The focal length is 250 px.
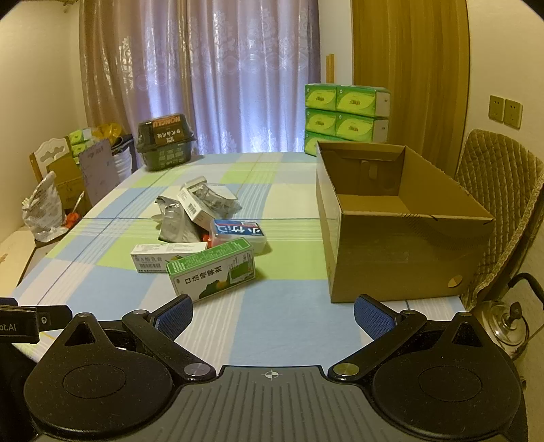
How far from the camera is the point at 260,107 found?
5.105ft

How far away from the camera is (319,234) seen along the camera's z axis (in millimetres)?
459

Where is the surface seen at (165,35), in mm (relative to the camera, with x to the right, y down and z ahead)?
(-702, -1334, 1209)

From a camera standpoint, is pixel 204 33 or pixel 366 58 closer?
pixel 366 58

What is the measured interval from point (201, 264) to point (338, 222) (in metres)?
0.177

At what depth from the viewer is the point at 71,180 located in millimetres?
1036

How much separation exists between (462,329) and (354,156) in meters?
0.517

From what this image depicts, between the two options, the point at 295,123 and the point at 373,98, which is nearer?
the point at 373,98

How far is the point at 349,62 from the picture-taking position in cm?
72.7

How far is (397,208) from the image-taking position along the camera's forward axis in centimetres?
52.0

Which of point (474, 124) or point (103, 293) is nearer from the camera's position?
point (103, 293)

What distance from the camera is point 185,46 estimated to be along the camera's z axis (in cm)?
126.5

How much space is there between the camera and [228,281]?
348 millimetres

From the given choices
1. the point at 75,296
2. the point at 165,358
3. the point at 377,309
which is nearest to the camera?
the point at 165,358

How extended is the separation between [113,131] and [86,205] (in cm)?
65.7

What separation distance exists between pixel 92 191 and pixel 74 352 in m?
1.463

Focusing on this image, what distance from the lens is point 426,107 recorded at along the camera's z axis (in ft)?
2.409

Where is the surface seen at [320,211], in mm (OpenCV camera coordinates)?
(96, -44, 480)

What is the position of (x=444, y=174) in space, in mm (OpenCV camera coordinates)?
(293, -101, 347)

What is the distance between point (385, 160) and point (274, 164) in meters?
0.357

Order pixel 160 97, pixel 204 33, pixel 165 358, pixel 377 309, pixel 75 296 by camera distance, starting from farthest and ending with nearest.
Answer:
1. pixel 160 97
2. pixel 204 33
3. pixel 75 296
4. pixel 377 309
5. pixel 165 358

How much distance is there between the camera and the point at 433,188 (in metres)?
0.394

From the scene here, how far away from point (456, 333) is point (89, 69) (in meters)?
2.369
